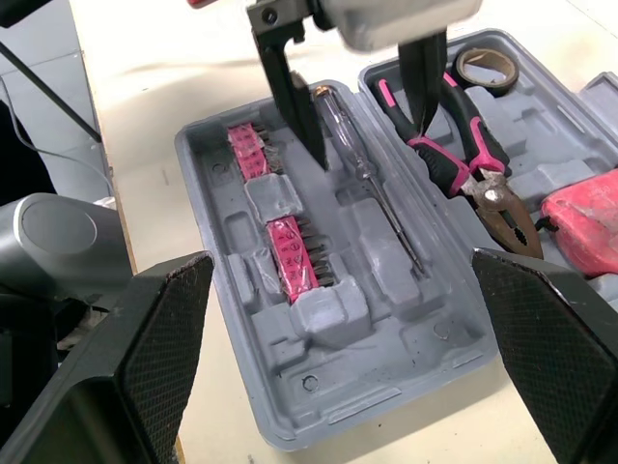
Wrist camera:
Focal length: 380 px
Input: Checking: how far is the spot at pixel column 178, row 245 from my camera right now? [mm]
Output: 271mm or so.
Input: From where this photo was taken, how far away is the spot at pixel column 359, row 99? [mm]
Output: The camera is 245mm from the spot at pixel column 359, row 99.
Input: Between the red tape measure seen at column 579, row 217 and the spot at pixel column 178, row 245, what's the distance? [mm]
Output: That's roughly 246mm.
